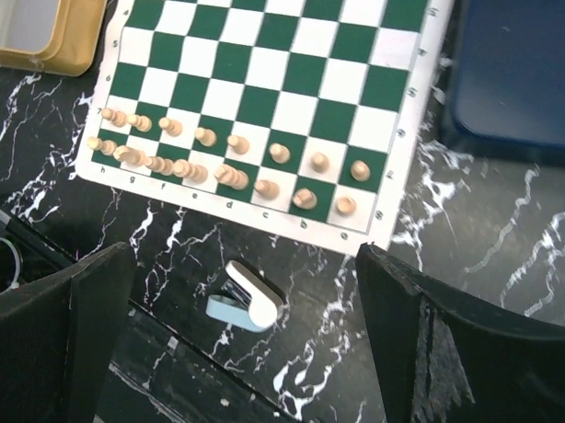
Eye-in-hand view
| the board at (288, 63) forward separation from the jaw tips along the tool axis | 263 mm |
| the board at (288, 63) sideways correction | Right by 35 mm |
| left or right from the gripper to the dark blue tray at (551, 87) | Right |
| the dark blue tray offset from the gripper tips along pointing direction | 194 mm |
